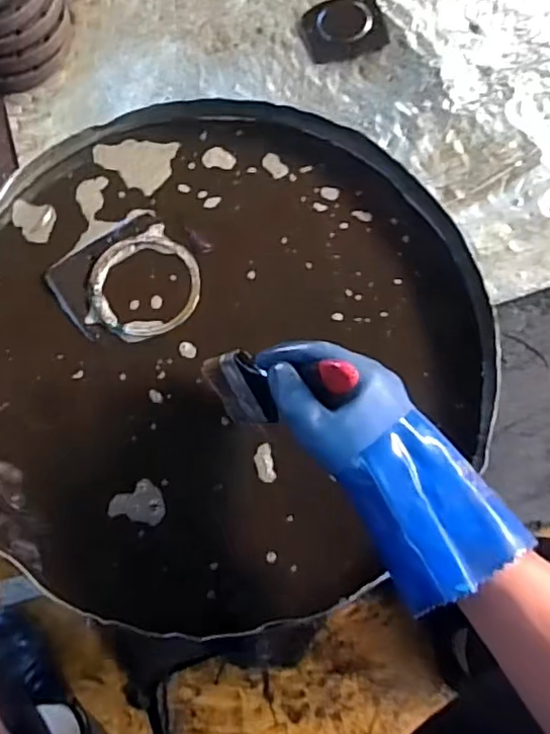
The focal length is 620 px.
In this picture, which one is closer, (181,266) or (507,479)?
(181,266)

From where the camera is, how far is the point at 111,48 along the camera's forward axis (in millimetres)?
1224

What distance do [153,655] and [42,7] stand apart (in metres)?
1.149

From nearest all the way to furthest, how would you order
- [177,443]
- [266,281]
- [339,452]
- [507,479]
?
[339,452], [177,443], [266,281], [507,479]

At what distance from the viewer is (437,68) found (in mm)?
1242

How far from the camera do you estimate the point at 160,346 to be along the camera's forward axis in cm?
63.1

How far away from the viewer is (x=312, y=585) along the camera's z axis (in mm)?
561

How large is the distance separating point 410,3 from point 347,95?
0.281 m

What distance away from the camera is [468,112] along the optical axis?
119.9 centimetres

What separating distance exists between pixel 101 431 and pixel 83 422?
0.022 m

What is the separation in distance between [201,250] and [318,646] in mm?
597

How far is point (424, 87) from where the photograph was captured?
1.224m

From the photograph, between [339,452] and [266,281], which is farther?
[266,281]

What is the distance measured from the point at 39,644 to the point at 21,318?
1.661 feet

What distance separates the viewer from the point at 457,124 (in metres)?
1.189

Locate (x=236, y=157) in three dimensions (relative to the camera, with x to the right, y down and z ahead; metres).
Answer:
(-0.049, -0.250, 0.714)

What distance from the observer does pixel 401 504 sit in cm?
42.3

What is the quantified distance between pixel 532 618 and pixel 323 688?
59.1 centimetres

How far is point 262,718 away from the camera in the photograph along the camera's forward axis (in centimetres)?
89.2

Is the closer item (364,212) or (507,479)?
(364,212)

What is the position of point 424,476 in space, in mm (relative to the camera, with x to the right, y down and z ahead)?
(97, 72, 438)

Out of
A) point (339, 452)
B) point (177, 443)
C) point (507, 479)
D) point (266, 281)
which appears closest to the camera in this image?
point (339, 452)

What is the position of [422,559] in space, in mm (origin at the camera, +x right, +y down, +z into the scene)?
(90, 120, 414)
